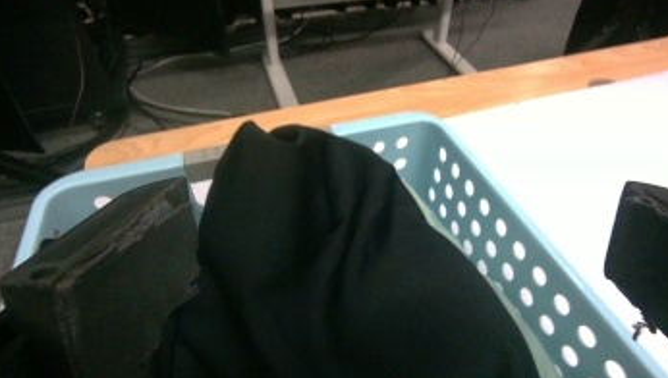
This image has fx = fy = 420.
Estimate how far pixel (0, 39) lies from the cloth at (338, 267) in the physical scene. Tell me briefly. 1.431 m or so.
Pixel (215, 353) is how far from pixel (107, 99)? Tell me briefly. Approximately 1.438 m.
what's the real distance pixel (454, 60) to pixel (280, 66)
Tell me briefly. That's roughly 0.713 m.
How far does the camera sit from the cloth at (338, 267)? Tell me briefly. It's about 0.159 m away.
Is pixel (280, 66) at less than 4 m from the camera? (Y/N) Y
